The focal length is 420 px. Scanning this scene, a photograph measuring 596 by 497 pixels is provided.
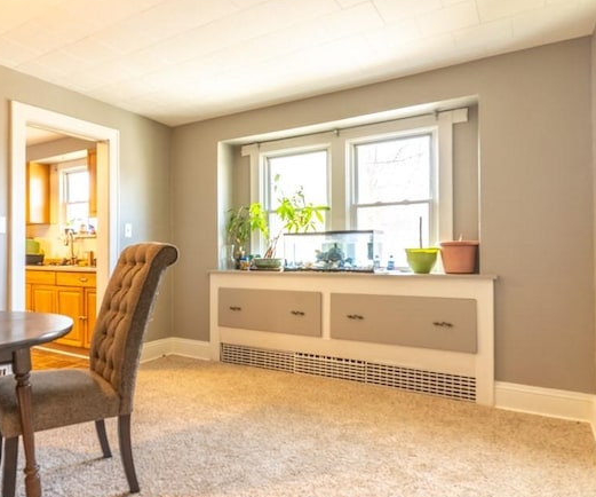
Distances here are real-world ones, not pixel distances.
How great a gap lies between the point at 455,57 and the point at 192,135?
97.6 inches

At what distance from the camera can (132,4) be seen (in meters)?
2.23

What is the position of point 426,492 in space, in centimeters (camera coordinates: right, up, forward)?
(52, -99, 169)

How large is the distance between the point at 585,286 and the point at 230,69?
2.70 meters

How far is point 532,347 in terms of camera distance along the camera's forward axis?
2.66 meters

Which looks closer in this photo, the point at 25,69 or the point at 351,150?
the point at 25,69

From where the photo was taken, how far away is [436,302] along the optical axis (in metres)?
2.92

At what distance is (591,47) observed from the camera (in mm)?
2555

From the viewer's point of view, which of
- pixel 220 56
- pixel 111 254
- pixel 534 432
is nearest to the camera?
pixel 534 432

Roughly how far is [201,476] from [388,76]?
285cm

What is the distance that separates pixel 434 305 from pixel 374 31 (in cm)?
179

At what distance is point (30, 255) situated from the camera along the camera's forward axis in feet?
16.7

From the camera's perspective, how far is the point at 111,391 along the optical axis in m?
1.62

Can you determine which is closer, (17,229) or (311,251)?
(17,229)

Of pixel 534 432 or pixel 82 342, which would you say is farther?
pixel 82 342

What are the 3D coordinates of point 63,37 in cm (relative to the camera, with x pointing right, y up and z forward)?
(-143, 128, 255)

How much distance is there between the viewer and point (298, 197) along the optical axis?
3909 mm

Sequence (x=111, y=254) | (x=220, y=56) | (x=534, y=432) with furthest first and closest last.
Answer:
(x=111, y=254), (x=220, y=56), (x=534, y=432)

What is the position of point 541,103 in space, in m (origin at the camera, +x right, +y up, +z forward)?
(1.50, 0.89, 2.67)

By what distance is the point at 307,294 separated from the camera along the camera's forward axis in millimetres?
3424

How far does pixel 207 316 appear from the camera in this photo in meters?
3.99

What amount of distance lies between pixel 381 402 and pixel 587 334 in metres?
1.29

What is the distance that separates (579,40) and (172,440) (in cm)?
325
